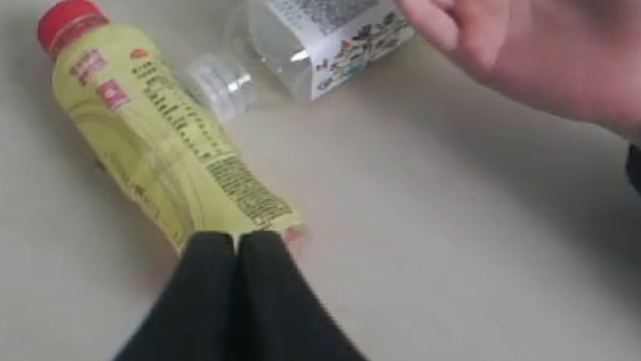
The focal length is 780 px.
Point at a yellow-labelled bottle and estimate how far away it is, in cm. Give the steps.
Pixel: (164, 143)
Opposite edges: (109, 173), (195, 101)
Size in pixels = sqrt((195 - 109)**2 + (173 - 101)**2) = 112 px
Actual size ~ 5.8 cm
Distance from the camera = focal length * actual size / size in pixels = 780 * 5.8 / 112 = 40.4 cm
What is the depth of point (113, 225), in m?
0.432
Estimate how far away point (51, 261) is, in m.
0.421
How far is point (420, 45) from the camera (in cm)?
49.8
